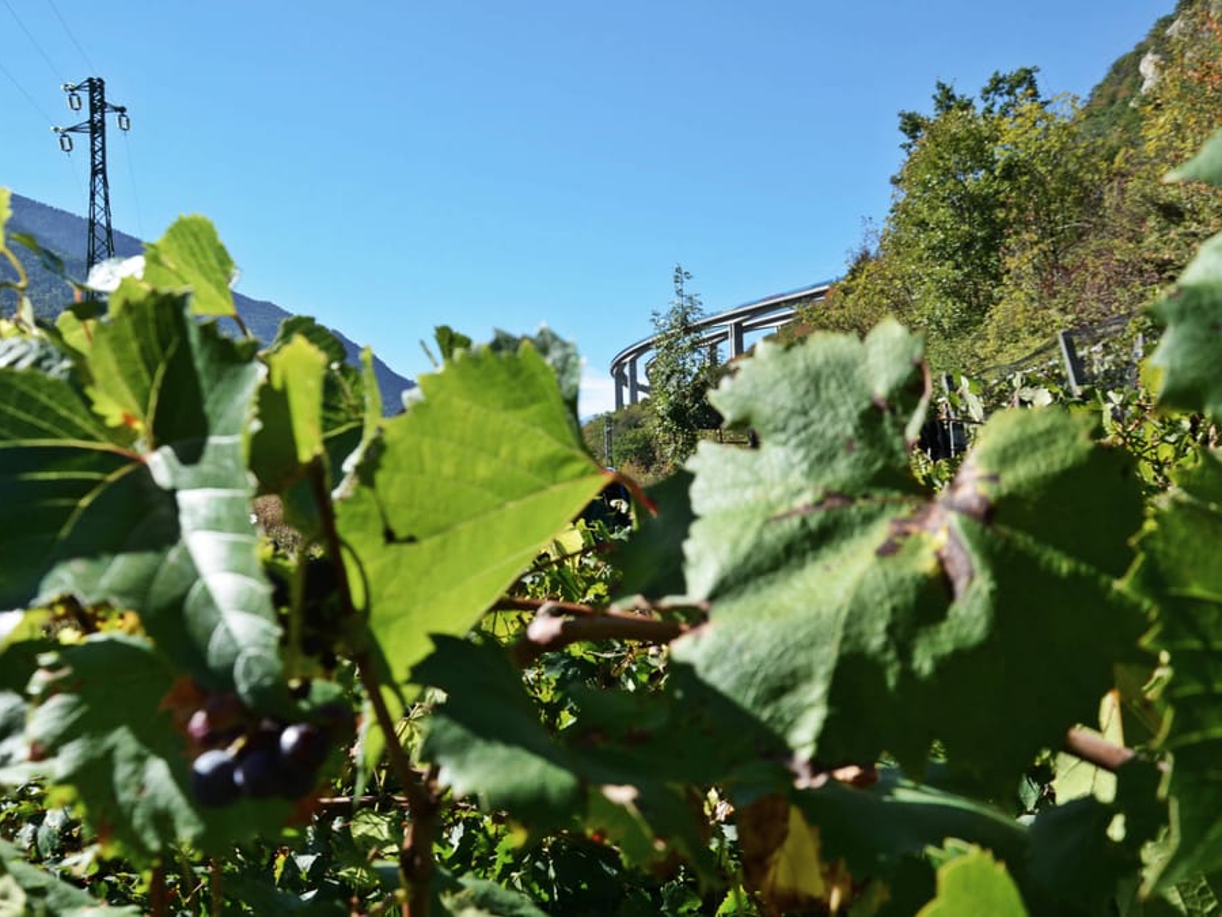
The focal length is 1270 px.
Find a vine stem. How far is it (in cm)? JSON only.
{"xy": [389, 731], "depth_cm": 43.0}
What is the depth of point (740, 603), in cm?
44.6
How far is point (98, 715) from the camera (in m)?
0.443
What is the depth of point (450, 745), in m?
0.417
